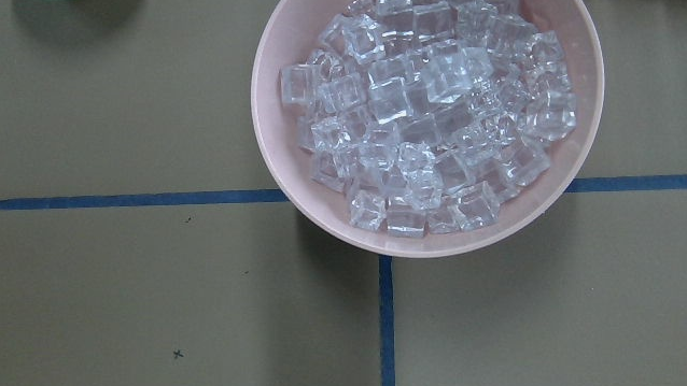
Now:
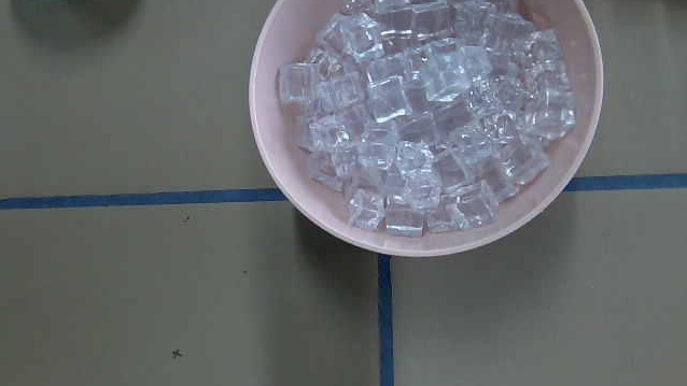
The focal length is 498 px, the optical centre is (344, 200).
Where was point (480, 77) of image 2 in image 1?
[482, 79]
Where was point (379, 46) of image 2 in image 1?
[381, 48]
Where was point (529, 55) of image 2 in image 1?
[530, 56]
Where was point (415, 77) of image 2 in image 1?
[416, 79]
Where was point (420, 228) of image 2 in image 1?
[421, 229]
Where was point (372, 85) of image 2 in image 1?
[373, 86]
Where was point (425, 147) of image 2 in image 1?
[427, 149]
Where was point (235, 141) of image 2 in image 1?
[236, 142]
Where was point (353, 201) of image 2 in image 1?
[355, 202]
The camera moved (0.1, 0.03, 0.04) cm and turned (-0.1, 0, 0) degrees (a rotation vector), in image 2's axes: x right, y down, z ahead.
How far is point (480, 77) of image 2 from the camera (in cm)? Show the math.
Same point in image 1: (482, 79)
Lens distortion: small
With the camera's turn undone = (482, 79) rotated by (0.1, 0, 0) degrees = (482, 78)
Shift in x = 482 − 480 = 2 px, too small to triangulate
Depth by eye ≈ 31.5 cm
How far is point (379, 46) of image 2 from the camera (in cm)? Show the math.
Same point in image 1: (381, 48)
Lens distortion: small
With the camera's turn undone = (381, 48) rotated by (0.1, 0, 0) degrees = (381, 47)
Shift in x = 381 − 379 = 2 px, too small to triangulate
Depth by eye ≈ 32.8 cm
